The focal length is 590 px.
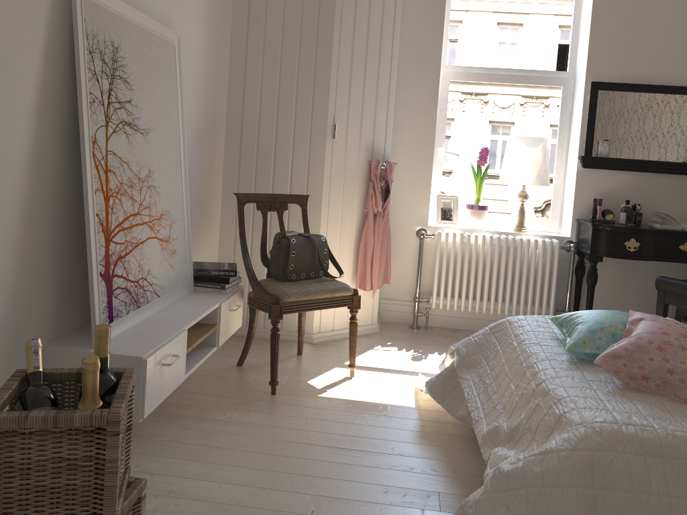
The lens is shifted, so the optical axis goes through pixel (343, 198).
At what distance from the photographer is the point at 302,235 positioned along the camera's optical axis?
2977 millimetres

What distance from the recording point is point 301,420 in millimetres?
2473

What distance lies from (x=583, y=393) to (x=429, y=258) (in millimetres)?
2473

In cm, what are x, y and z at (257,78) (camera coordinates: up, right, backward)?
(70, -50, -349)

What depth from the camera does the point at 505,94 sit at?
13.8ft

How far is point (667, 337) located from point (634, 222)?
7.43ft

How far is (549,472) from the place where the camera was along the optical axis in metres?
1.34

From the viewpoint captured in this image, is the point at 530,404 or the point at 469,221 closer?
the point at 530,404

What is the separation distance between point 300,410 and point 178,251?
2.86ft

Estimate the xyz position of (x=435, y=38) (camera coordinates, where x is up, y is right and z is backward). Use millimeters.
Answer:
(1078, 619, -4002)

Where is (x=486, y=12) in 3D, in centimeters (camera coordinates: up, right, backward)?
(133, 102, -423)

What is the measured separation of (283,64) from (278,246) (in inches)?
46.3

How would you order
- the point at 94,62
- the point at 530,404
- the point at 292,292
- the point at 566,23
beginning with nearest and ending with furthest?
the point at 530,404, the point at 94,62, the point at 292,292, the point at 566,23

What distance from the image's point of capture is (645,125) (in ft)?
12.7

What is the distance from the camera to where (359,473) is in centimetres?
209

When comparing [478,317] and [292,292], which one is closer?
[292,292]

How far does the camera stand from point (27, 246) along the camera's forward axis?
174 centimetres

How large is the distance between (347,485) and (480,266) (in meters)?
2.15

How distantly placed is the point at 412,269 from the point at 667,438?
2741mm

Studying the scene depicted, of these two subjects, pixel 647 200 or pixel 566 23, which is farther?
pixel 566 23

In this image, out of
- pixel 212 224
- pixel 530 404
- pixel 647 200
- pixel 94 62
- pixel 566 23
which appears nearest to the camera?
pixel 530 404

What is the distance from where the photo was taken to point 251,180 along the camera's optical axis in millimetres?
3525

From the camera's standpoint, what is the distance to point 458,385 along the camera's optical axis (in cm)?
249
